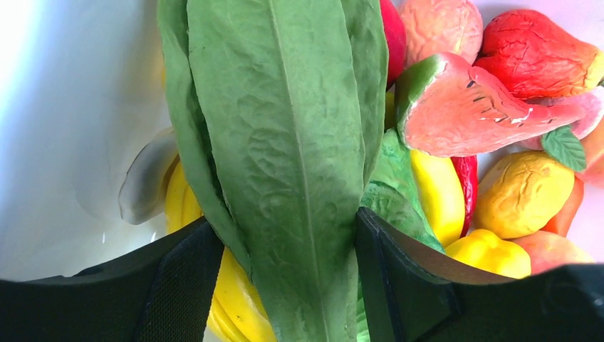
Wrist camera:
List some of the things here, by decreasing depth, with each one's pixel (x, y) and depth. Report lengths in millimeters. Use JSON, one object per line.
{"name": "red bell pepper", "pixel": [560, 224], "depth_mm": 279}
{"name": "red chili pepper", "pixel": [466, 167], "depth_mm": 246}
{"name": "yellow bell pepper", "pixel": [442, 200], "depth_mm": 238}
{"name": "pink peach", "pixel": [547, 251], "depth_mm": 237}
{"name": "yellow bell pepper", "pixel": [483, 249], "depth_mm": 218}
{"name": "white plastic bin", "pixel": [81, 91], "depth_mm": 187}
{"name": "watermelon slice", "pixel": [447, 106], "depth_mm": 159}
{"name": "yellow banana", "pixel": [181, 208], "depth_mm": 159}
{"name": "yellow bell pepper", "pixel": [237, 313], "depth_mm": 156}
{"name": "yellow banana", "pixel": [233, 291], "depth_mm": 153}

